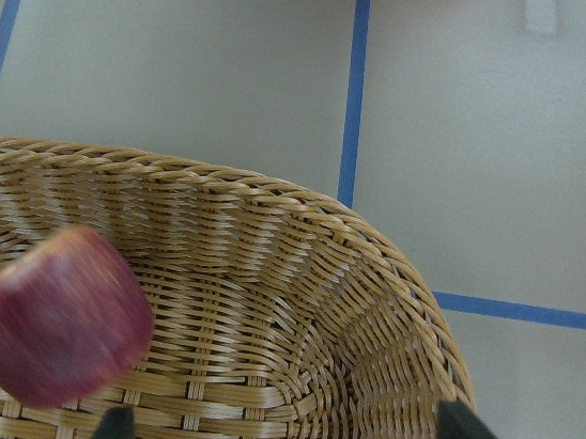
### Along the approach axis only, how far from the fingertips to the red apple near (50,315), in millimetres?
60 mm.

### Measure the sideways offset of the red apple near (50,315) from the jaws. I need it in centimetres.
Left: 9.8 cm.

